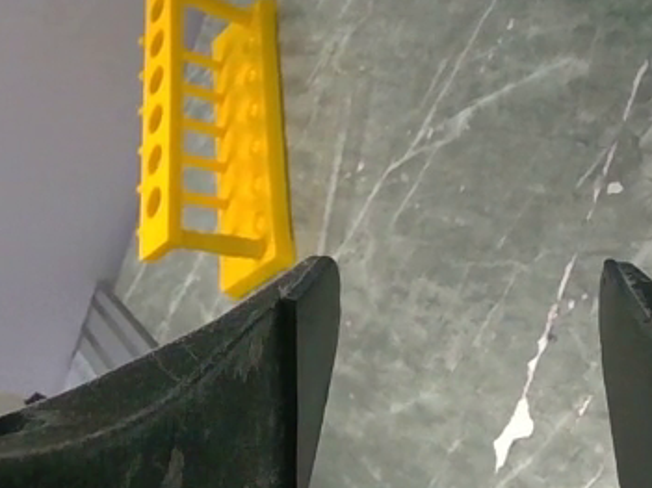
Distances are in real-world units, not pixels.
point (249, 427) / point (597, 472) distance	29 centimeters
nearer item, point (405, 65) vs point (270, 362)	Point (270, 362)
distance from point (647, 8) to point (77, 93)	55 centimeters
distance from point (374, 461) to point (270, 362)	39 centimeters
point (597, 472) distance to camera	35 centimeters
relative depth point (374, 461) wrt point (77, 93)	-29 centimeters
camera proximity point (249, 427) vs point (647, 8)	Point (249, 427)
